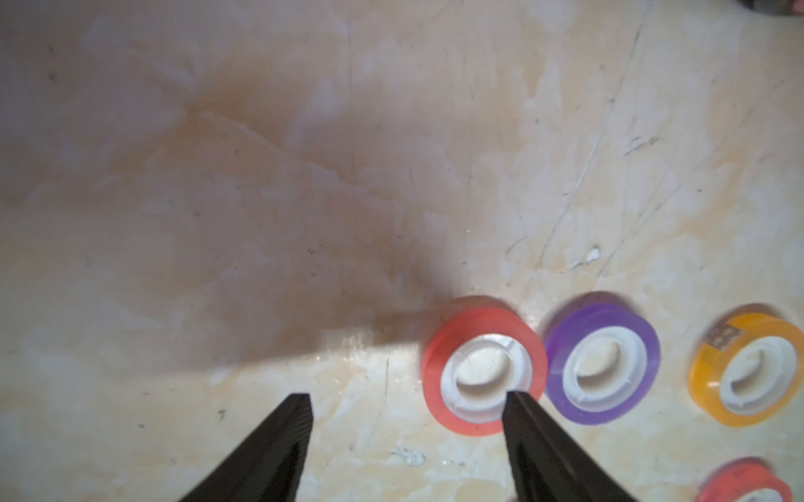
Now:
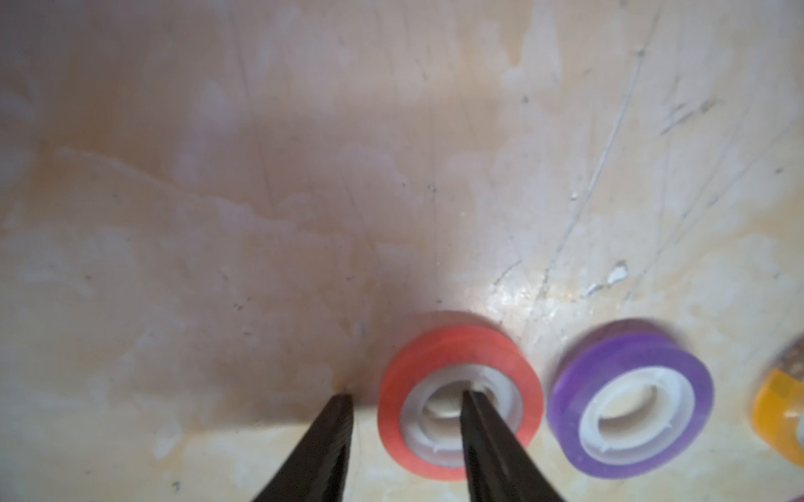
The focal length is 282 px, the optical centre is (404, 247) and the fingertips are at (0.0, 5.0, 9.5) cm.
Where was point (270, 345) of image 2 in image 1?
[330, 286]
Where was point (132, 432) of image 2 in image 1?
[196, 357]
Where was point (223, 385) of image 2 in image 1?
[284, 319]
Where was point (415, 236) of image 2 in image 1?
[453, 209]
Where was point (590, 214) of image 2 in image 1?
[576, 206]
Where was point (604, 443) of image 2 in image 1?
[581, 394]
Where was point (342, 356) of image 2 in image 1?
[384, 301]
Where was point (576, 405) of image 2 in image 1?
[561, 357]
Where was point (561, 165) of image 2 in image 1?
[558, 168]
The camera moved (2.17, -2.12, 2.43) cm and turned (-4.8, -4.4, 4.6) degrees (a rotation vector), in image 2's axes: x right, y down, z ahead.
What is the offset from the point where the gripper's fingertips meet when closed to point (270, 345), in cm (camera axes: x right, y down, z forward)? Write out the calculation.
Same point in image 1: (330, 286)
Lens distortion: small
With the camera's turn undone = (330, 286) rotated by (4.8, 4.4, -4.6) degrees = (356, 267)
Disparity in x = 356 − 270 = 86 px
Pixels from centre = 356 − 404 = -48 px
Depth = (focal length × move right − pixels from centre × move ahead) / disparity = (282 × 2.17 − (-48) × 2.43) / 86 = (611.94 − (-116.64)) / 86 = 728.58 / 86 = 8.5 cm
Right of the camera ≈ -4.0 cm
Down from the camera ≈ 2.8 cm
Offset = (right, down, depth) − fingertips = (-4.0, 2.8, 8.5) − (0.0, 5.0, 9.5) = (-4.0, -2.2, -1.0) cm
Between the fingers? no
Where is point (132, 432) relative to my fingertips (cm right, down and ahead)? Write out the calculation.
Same point in image 1: (196, 357)
Lens distortion: small
With the camera's turn undone = (196, 357) rotated by (4.8, 4.4, -4.6) degrees = (241, 340)
Disparity in x = 241 − 132 = 109 px
Pixels from centre = 241 − 404 = -163 px
Depth = (focal length × move right − pixels from centre × move ahead) / disparity = (282 × 2.17 − (-163) × 2.43) / 109 = (611.94 − (-396.09)) / 109 = 1008.03 / 109 = 9.2 cm
Right of the camera ≈ -8.9 cm
Down from the camera ≈ 5.7 cm
Offset = (right, down, depth) − fingertips = (-8.9, 5.7, 9.2) − (0.0, 5.0, 9.5) = (-8.9, 0.7, -0.3) cm
Between the fingers? no
